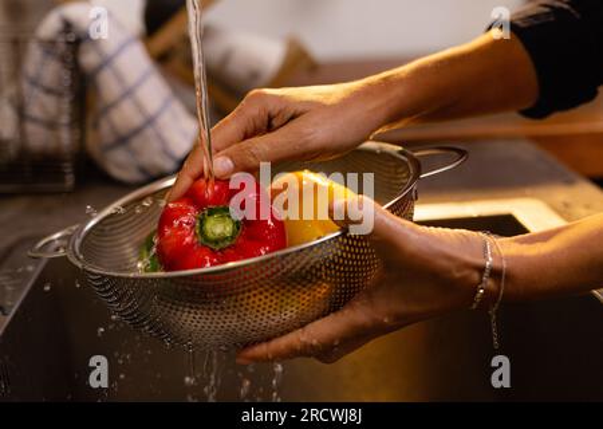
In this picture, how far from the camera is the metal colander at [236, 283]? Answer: 76.8 centimeters from the camera.
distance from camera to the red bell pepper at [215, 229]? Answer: Somewhere near 81.3 centimeters.
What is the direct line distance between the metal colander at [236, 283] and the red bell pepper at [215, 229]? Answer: About 5.8 centimeters, straight-line.
